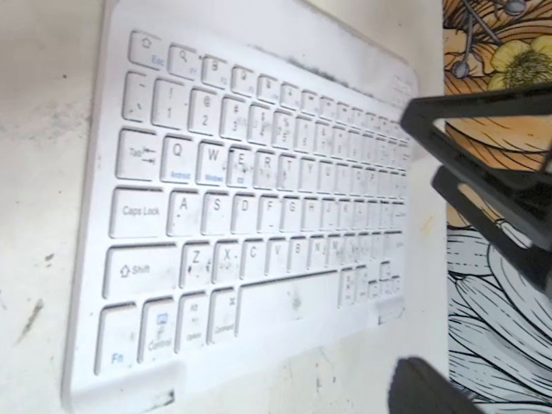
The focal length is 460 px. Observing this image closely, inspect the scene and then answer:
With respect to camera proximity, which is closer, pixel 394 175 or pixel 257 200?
pixel 257 200

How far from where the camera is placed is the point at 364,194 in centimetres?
28.8

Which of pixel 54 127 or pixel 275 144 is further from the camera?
pixel 275 144

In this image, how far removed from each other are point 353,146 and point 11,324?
20.2 centimetres

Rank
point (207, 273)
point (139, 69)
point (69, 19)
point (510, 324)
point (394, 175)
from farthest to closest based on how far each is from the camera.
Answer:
point (510, 324) → point (394, 175) → point (207, 273) → point (139, 69) → point (69, 19)

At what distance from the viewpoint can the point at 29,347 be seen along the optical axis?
0.12 meters

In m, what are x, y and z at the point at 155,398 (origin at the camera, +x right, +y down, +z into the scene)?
(-0.044, 0.062, 0.167)

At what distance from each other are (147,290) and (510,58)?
40.6 cm

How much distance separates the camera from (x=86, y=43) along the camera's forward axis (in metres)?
0.12

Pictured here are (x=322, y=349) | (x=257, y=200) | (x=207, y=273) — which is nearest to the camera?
(x=207, y=273)

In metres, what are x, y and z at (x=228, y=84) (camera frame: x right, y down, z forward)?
(-0.019, -0.046, 0.179)

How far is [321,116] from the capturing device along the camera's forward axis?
240 mm

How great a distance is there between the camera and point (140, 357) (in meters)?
0.16

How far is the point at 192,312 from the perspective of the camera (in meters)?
0.18

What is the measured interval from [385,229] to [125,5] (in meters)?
0.23

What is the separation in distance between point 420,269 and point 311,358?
0.491 feet

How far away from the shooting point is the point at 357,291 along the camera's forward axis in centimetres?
29.2

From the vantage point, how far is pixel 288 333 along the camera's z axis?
23.4cm

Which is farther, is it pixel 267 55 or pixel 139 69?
pixel 267 55

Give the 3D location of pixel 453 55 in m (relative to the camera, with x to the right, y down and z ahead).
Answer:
(0.162, -0.137, 0.464)

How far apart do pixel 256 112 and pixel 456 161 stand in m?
0.10

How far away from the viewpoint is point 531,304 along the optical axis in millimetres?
495

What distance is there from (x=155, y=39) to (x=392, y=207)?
217mm
